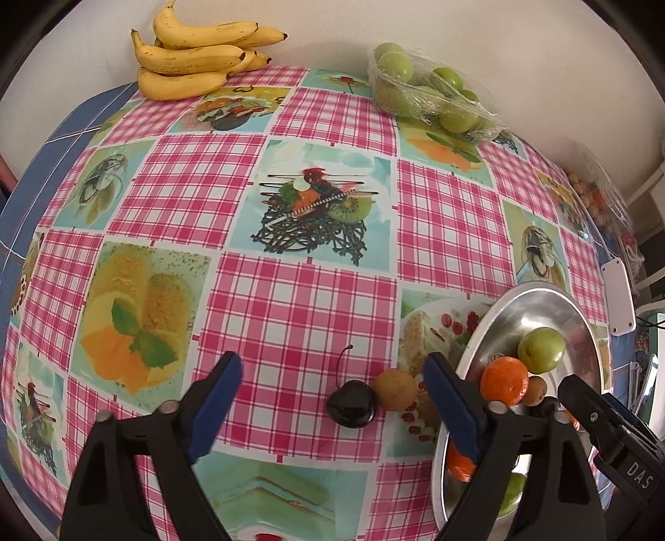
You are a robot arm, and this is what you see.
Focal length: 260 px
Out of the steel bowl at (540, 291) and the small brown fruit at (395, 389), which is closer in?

Looks like the small brown fruit.

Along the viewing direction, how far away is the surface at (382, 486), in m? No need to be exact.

It's 0.13 metres away.

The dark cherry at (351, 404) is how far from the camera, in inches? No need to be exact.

Depth: 5 inches.

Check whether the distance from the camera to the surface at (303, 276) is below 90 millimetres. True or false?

false

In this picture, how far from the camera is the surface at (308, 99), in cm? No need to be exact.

Around 24 centimetres.

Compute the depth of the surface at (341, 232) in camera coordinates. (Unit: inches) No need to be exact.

Estimated at 7 inches.

